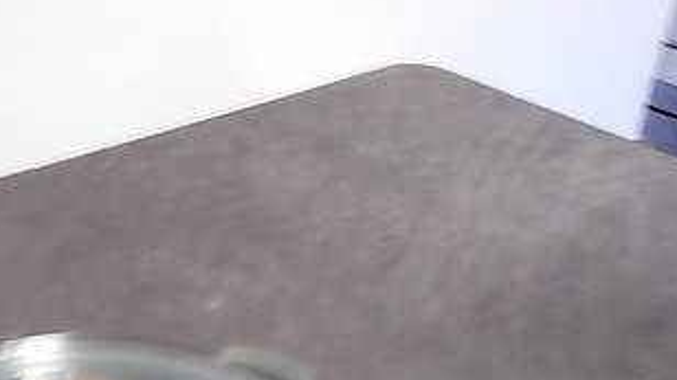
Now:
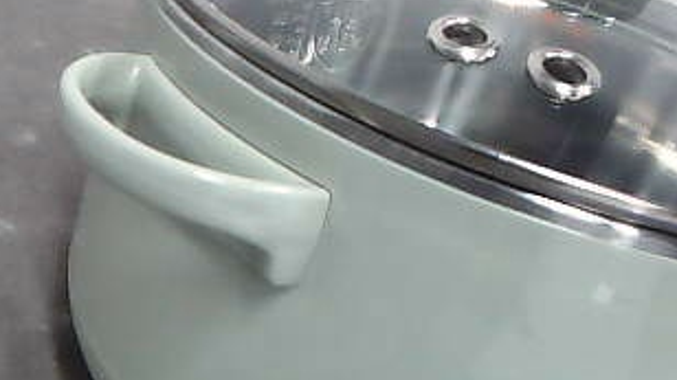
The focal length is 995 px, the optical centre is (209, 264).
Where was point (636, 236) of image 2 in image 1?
out of view
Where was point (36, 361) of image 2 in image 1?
out of view
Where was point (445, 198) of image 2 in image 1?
out of view
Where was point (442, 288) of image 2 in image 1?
out of view
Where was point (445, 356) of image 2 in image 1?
out of view
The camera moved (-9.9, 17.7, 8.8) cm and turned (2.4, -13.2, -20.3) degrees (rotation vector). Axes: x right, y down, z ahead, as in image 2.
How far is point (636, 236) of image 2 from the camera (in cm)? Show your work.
Match in image 1: out of view, so can't triangulate
Estimated depth ≈ 19.1 cm
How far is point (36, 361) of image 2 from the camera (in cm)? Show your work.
Match in image 1: out of view, so can't triangulate
Estimated depth ≈ 33.3 cm
